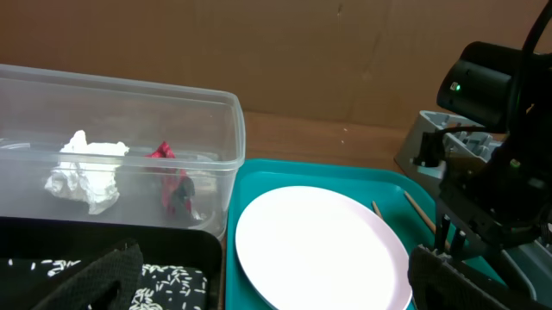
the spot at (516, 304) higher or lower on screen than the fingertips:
Lower.
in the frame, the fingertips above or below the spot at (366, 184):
Below.
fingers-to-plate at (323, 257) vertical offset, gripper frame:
156 mm down.
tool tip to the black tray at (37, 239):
251 mm.
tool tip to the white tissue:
220 mm.
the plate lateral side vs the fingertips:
Right.
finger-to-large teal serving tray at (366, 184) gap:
380 mm.
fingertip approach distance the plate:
149 mm.
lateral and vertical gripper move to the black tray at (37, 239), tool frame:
204 mm left / 96 mm down.
